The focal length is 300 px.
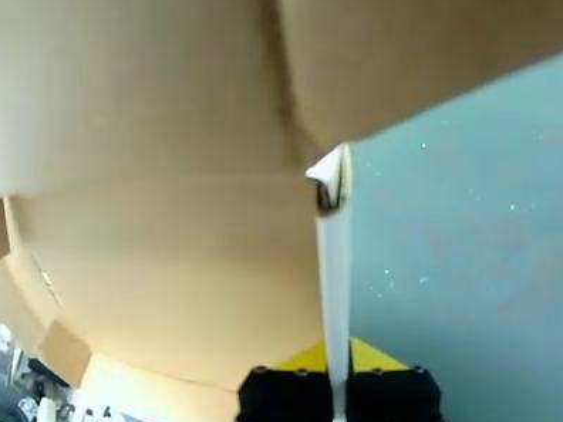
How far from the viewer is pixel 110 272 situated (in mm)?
129

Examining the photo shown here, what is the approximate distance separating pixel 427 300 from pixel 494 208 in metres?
0.088

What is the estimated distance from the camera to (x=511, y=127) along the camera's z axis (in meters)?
0.215

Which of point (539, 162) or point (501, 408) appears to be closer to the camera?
point (501, 408)

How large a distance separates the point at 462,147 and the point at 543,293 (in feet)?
0.534

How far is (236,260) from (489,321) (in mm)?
143

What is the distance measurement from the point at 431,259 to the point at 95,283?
0.210 meters

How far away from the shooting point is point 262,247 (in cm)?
10.2

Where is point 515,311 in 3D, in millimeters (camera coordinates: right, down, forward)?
(131, 58, 124)

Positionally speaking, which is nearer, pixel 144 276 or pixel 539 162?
pixel 144 276

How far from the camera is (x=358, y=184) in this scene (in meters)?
0.281

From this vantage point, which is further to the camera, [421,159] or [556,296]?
[421,159]

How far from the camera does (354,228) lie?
0.803ft

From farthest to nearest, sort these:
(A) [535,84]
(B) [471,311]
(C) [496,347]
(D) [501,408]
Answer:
1. (A) [535,84]
2. (B) [471,311]
3. (C) [496,347]
4. (D) [501,408]

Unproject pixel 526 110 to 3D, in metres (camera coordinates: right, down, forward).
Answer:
(0.246, -0.111, 0.217)

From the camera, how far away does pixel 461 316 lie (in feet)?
0.475

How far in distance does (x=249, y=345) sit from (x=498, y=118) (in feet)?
0.984

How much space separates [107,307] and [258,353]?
0.301 feet

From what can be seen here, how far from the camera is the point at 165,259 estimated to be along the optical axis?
11.6 centimetres

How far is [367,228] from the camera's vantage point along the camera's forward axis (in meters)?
0.237

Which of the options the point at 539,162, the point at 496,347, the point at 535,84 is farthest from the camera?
the point at 535,84

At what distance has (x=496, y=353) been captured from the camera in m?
0.117

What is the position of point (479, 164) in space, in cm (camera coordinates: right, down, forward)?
(16.7, -4.3, 21.2)
